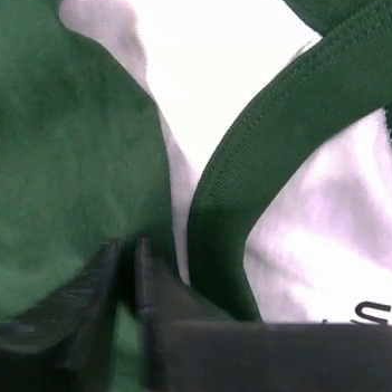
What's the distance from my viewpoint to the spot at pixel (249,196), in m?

Approximately 0.143 m

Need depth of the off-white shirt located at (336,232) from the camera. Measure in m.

Approximately 0.147 m

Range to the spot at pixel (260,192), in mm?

Approximately 143 mm

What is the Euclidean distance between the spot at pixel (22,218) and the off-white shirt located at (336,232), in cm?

Approximately 11.4 cm

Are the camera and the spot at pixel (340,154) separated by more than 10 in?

No

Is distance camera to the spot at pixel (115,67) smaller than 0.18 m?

Yes

